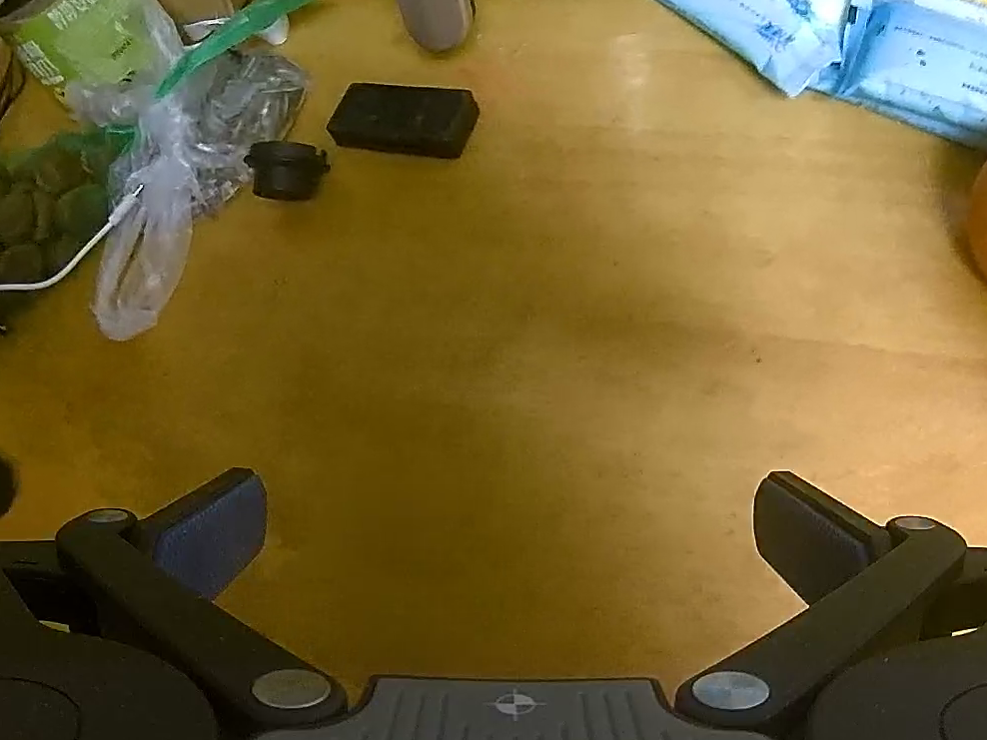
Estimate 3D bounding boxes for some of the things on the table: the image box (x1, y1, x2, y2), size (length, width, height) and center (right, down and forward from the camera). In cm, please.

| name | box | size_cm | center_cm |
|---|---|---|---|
| small black plastic cap | [246, 141, 330, 201] | [3.4, 1.8, 3.4] | [-9.3, -8.6, 32.9] |

